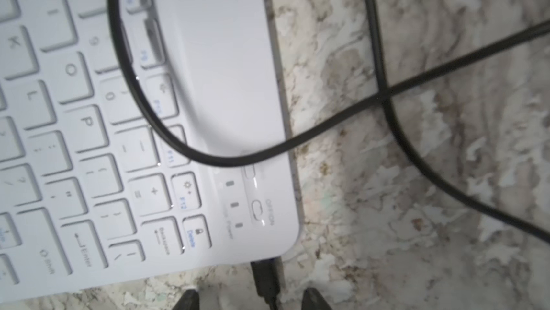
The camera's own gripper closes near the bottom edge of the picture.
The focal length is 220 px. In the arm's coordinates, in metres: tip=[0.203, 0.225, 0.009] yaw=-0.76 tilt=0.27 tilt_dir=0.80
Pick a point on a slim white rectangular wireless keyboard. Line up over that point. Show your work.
Slim white rectangular wireless keyboard: pixel (69, 202)
Where the gripper would land: (246, 296)
Gap right in the picture ≈ -0.073 m
Gap up in the picture ≈ 0.041 m
Picture right, in the arm's axes = (cos(yaw), sin(yaw)) = (cos(-0.76), sin(-0.76)) = (0.725, -0.689)
Picture up, in the arm's axes = (-sin(yaw), cos(yaw)) = (0.689, 0.725)
Move = gap right × picture right + gap up × picture up = -0.073 × (0.725, -0.689) + 0.041 × (0.689, 0.725) = (-0.025, 0.080) m
Target = tip + move = (0.203, 0.225) + (-0.025, 0.080) = (0.178, 0.305) m
Length of the move = √((-0.025)² + 0.080²) = 0.084 m
Lined up already (within 0.02 m)? 0.084 ≥ 0.02, so no
